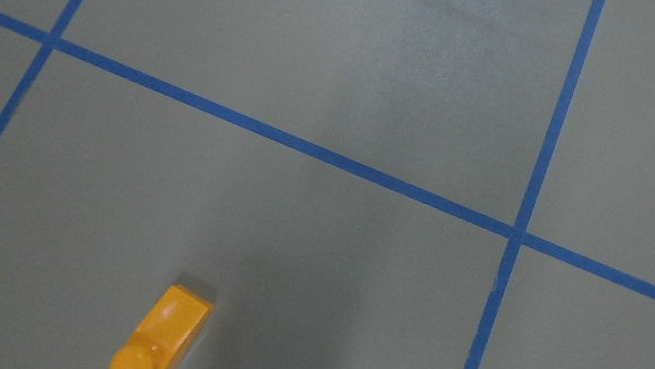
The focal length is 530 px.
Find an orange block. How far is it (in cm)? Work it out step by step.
Position in the image: (142, 367)
Opposite edges: (137, 328), (182, 357)
Apparent span = sqrt((182 - 137)**2 + (357 - 328)**2) = 54 px
Real span ~ 3.6 cm
Depth = focal length * real span / apparent span = 530 * 3.6 / 54 = 35.3 cm
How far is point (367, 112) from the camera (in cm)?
41.8
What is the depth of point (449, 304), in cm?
38.8
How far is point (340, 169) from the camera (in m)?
0.407
